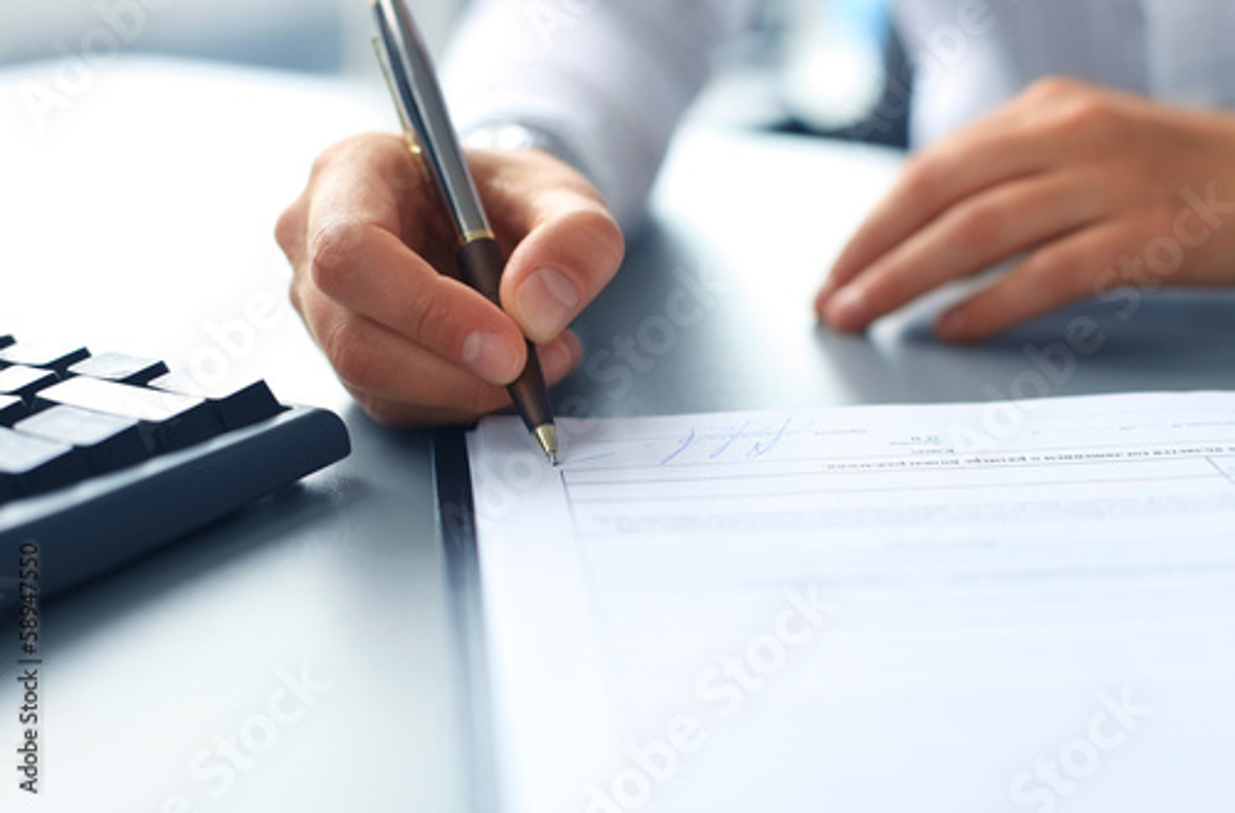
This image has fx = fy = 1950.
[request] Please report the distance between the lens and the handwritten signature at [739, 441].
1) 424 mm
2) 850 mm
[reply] 1) 424 mm
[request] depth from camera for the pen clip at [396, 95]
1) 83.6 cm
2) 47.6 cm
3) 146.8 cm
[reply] 2) 47.6 cm
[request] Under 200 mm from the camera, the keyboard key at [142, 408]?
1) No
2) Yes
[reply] 1) No
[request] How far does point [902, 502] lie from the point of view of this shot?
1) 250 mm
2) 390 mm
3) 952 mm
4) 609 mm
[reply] 2) 390 mm
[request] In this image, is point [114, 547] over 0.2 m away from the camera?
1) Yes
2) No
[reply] 1) Yes
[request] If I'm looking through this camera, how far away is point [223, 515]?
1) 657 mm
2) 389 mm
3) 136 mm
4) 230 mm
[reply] 2) 389 mm
